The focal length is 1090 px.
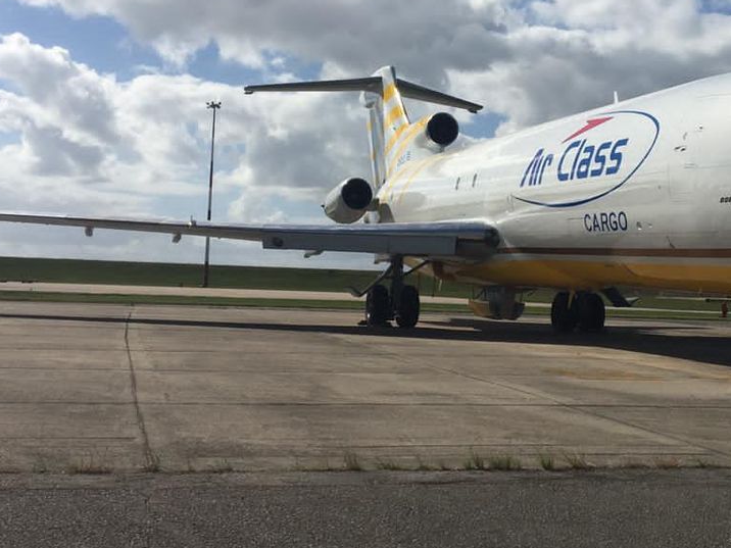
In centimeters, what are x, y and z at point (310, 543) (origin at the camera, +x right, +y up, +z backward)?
(-25, -130, -544)

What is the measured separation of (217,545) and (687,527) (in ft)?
8.04

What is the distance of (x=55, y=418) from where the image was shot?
30.5 ft

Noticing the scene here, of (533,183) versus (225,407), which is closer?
(225,407)

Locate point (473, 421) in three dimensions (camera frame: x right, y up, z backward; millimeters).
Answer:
(955, -1296, -9610)

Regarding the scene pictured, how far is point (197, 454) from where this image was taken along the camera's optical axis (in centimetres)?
775

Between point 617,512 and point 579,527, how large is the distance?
43cm

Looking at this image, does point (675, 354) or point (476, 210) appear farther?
point (476, 210)

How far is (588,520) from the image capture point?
593 cm

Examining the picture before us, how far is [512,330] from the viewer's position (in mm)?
26861

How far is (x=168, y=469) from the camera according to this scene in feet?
23.6

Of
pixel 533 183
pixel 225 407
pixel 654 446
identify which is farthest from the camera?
pixel 533 183

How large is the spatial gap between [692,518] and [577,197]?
45.5ft

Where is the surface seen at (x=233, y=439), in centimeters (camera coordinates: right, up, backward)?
(-97, -123, -845)

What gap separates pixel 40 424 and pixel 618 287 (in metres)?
14.6

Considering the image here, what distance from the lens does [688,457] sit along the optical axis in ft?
25.9

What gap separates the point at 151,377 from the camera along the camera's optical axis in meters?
12.7

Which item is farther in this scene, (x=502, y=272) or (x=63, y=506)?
(x=502, y=272)

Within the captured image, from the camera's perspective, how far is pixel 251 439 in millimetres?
8471

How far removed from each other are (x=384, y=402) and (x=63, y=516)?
5.24 m

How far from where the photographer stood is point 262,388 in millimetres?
11844

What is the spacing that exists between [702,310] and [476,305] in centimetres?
2163

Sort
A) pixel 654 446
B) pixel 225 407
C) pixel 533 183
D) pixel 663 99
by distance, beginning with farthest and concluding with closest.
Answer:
1. pixel 533 183
2. pixel 663 99
3. pixel 225 407
4. pixel 654 446
